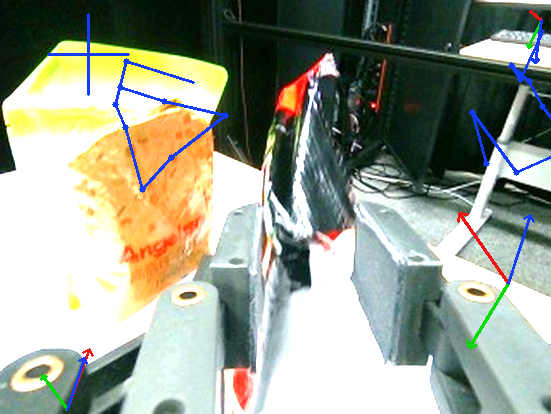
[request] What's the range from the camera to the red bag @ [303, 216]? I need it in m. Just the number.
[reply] 0.090
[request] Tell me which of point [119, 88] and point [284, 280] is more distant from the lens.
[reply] point [119, 88]
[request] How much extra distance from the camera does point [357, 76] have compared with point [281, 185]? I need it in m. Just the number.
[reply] 1.744
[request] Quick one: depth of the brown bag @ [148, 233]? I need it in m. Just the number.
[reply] 0.217
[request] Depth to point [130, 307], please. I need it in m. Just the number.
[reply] 0.233
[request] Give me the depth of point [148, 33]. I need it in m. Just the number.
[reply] 1.310
